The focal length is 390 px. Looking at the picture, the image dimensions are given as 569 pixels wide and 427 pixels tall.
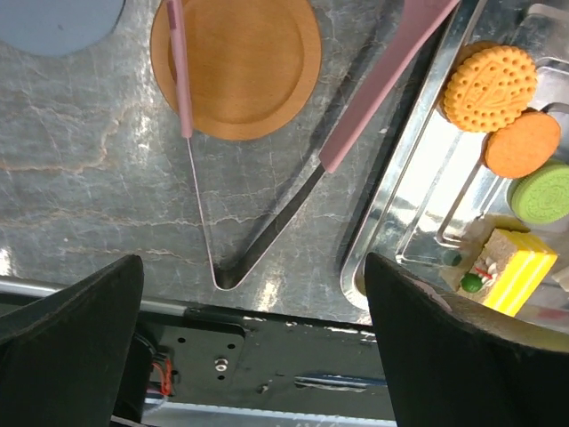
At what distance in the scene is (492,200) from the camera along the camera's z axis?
27.6 cm

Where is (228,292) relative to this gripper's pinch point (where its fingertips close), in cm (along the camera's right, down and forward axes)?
(-3.1, 4.1, 14.2)

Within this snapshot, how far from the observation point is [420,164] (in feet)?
0.835

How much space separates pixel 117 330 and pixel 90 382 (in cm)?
2.1

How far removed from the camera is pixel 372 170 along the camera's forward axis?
0.828 feet

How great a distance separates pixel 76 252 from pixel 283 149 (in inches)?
6.22

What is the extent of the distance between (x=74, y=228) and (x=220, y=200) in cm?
10.0

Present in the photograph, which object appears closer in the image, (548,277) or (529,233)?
(529,233)

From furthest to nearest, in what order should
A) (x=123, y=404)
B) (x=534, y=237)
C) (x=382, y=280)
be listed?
(x=534, y=237) > (x=123, y=404) > (x=382, y=280)

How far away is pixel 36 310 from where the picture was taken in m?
0.088

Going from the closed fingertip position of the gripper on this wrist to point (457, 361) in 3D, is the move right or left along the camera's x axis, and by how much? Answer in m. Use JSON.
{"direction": "right", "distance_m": 0.049}

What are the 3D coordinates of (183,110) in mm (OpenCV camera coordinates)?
(-55, -56, 204)

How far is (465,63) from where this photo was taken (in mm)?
218

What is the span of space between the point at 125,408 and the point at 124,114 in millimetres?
187

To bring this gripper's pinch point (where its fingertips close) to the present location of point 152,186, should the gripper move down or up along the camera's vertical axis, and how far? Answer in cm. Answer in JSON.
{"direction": "up", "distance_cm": 3.6}

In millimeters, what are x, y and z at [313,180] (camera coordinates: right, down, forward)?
(18, -21, 250)

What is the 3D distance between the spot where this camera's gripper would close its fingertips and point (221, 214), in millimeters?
111

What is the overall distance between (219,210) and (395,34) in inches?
5.74

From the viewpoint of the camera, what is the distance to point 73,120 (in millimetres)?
210

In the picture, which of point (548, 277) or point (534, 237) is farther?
point (548, 277)

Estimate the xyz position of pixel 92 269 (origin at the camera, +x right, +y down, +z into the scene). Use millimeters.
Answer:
(-137, 40, 264)

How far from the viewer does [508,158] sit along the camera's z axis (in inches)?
9.92

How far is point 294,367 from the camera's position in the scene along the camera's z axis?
13.38 inches

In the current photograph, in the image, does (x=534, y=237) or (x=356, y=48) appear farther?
(x=534, y=237)

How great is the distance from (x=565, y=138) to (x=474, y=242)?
3.46 inches

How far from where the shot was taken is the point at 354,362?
34.9 centimetres

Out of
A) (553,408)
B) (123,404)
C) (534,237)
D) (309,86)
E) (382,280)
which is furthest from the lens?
(534,237)
